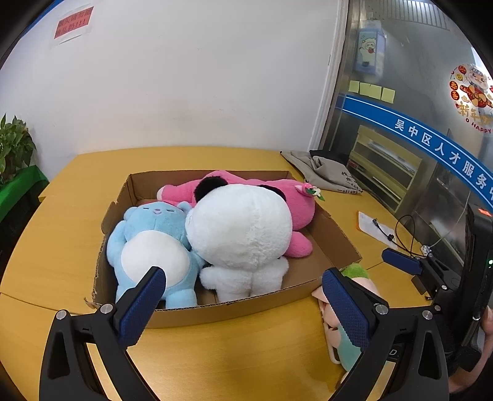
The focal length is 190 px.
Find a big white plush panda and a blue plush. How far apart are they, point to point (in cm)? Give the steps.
Big white plush panda: at (238, 227), depth ≈ 23.8 cm
Blue plush: at (149, 237), depth ≈ 24.1 cm
Gap in the image plane ≈ 12.6 cm
Depth gap = 24.1 − 23.8 = 0.3 cm
Straight-line distance = √(gap in the image plane² + depth gap²) = √(12.6² + 0.3²) = 12.6 cm
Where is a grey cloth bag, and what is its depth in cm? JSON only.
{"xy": [327, 174], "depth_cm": 74.0}
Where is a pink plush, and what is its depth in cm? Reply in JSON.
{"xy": [300, 202], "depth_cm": 39.4}
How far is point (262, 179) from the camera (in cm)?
53.2
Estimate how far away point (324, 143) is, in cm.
105.7
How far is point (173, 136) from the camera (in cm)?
82.7
